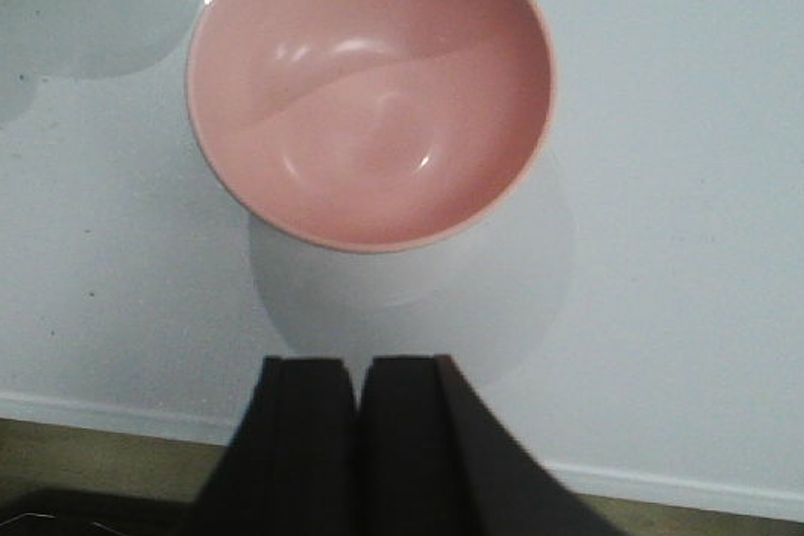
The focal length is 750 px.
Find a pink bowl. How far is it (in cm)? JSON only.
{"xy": [370, 70], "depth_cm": 32.6}
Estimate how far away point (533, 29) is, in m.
0.290
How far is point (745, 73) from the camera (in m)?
0.333
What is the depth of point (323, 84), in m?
0.327
